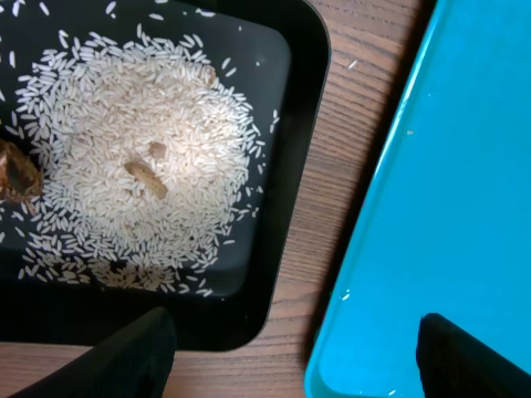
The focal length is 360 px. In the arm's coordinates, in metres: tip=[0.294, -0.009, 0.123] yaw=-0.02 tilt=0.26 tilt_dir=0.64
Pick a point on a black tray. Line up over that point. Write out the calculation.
Black tray: pixel (281, 177)
Where the gripper would land: (251, 193)
Offset right in the image ≈ 0.017 m
Offset up in the image ≈ 0.012 m
Image right, in the arm's axes = (cos(yaw), sin(yaw)) = (cos(-0.02), sin(-0.02)) = (1.000, -0.020)
Image up, in the arm's axes = (-sin(yaw), cos(yaw)) = (0.020, 1.000)
Move = offset right × image right + offset up × image up = 0.017 × (1.000, -0.020) + 0.012 × (0.020, 1.000) = (0.017, 0.012) m
Target = tip + move = (0.294, -0.009) + (0.017, 0.012) = (0.311, 0.003) m
Length of the move = √(0.017² + 0.012²) = 0.021 m
Lined up before the move (within 0.02 m)? 0.021 ≥ 0.02, so no
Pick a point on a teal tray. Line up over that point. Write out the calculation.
Teal tray: pixel (496, 166)
Where the gripper would land: (251, 193)
Offset right in the image ≈ 0.170 m
Offset up in the image ≈ 0.011 m
Image right, in the arm's axes = (cos(yaw), sin(yaw)) = (cos(-0.02), sin(-0.02)) = (1.000, -0.020)
Image up, in the arm's axes = (-sin(yaw), cos(yaw)) = (0.020, 1.000)
Move = offset right × image right + offset up × image up = 0.170 × (1.000, -0.020) + 0.011 × (0.020, 1.000) = (0.170, 0.008) m
Target = tip + move = (0.294, -0.009) + (0.170, 0.008) = (0.464, -0.001) m
Length of the move = √(0.170² + 0.008²) = 0.170 m
Lined up before the move (within 0.02 m)? 0.170 ≥ 0.02, so no
